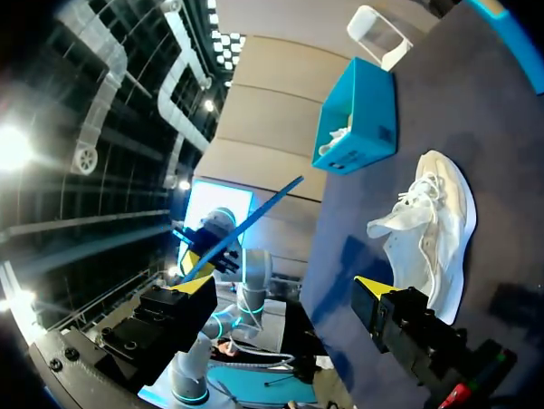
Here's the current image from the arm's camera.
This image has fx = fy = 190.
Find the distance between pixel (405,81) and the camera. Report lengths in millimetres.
349 millimetres.
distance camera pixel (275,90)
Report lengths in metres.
2.255 metres.
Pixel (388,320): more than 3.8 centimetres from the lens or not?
Yes.
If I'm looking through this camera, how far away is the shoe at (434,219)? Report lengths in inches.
6.8 inches.
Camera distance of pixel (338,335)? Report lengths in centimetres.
45.8 centimetres.
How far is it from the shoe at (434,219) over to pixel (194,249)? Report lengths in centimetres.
37.4 centimetres.
